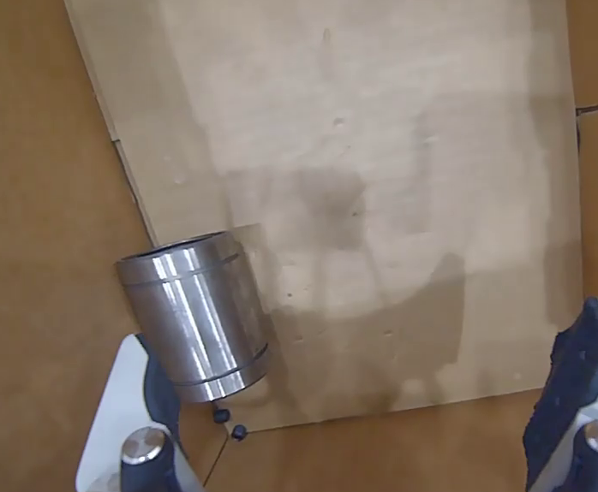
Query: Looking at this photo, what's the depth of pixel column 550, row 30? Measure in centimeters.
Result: 17.6 centimeters.
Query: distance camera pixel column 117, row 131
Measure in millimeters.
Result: 222 millimeters.
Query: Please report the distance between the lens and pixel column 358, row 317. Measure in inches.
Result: 8.7 inches.
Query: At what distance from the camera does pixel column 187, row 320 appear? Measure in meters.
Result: 0.184 meters.
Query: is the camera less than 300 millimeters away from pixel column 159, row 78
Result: Yep.
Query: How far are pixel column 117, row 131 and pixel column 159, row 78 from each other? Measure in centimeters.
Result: 3.3 centimeters.
